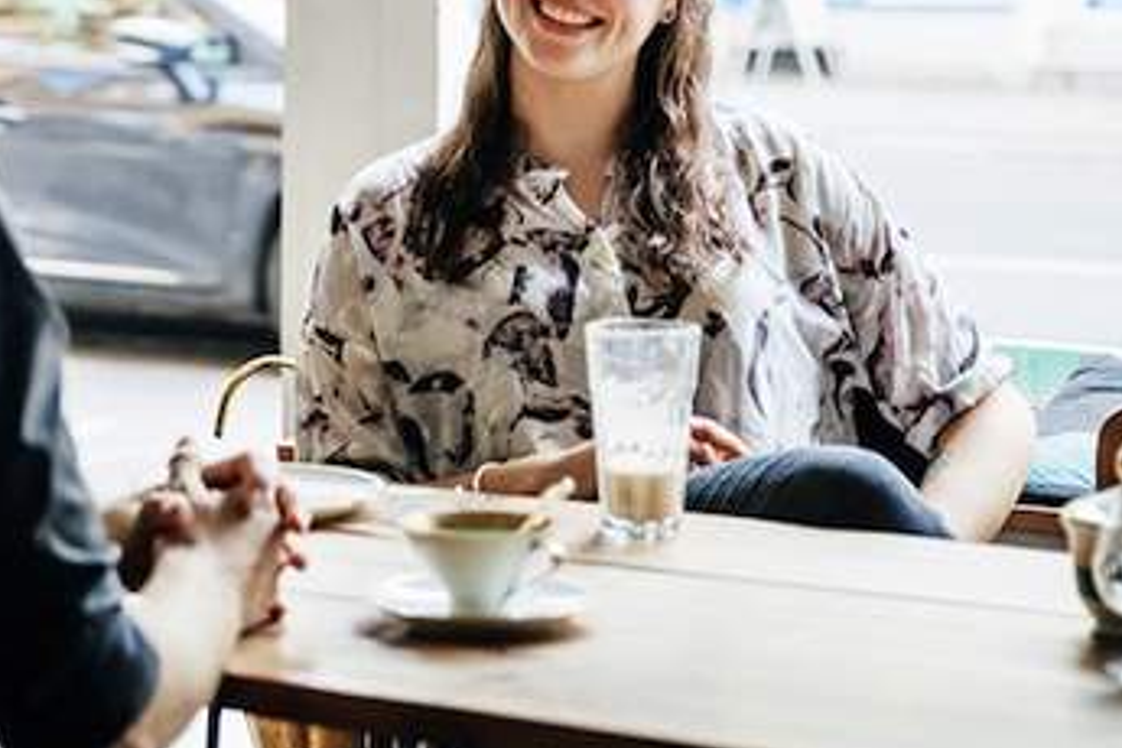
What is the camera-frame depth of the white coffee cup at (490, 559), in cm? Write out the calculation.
Edges: (407, 529), (555, 529)
Real size across the line of sight ≈ 9.1 cm
Apparent size = 555 - 407 = 148 px
Focal length ≈ 3100 px
Depth = focal length · real size / apparent size = 3100 · 9.1 / 148 = 190.6 cm
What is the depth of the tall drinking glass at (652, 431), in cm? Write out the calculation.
Edges: (648, 319), (638, 542)
Real size across the line of sight ≈ 15.6 cm
Apparent size = √((648 - 638)² + (542 - 319)²) = 223 px
Depth = focal length · real size / apparent size = 3100 · 15.6 / 223 = 216.9 cm
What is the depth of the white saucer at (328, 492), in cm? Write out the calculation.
Edges: (287, 486), (387, 486)
Real size across the line of sight ≈ 7.6 cm
Apparent size = 387 - 287 = 100 px
Depth = focal length · real size / apparent size = 3100 · 7.6 / 100 = 235.6 cm
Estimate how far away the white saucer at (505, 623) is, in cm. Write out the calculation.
Edges: (374, 603), (583, 611)
Real size across the line of sight ≈ 12.9 cm
Apparent size = √((583 - 374)² + (611 - 603)²) = 209 px
Depth = focal length · real size / apparent size = 3100 · 12.9 / 209 = 191.3 cm
